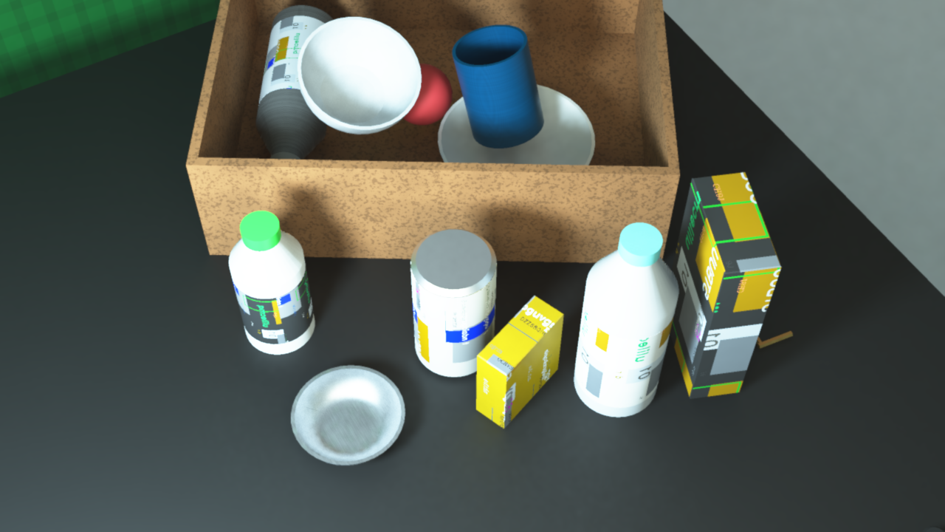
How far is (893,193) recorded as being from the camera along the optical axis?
6.640 feet

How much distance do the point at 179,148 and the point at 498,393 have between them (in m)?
0.424

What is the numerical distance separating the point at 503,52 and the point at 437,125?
10.4 centimetres

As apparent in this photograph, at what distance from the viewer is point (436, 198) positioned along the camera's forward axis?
1.049 meters

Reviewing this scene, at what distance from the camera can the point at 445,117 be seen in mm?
1168

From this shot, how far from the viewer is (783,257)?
1.120m

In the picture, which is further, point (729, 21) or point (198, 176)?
point (729, 21)

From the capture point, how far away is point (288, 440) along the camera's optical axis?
1.008 m

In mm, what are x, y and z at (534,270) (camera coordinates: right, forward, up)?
(54, 1110, -4)

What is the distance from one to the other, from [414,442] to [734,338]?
26.4 cm

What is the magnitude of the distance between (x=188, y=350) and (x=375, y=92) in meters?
0.290

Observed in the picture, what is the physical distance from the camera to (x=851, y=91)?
2.161m

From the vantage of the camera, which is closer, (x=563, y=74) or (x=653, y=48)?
(x=653, y=48)

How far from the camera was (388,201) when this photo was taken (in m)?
1.054

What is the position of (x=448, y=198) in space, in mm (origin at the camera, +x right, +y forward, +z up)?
(-20, 1049, 56)

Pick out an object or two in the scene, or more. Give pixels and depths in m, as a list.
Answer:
- bowl (348, 415): 1.017 m
- can (453, 300): 0.951 m

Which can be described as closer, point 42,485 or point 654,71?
point 42,485

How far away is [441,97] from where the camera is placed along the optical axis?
3.780 feet
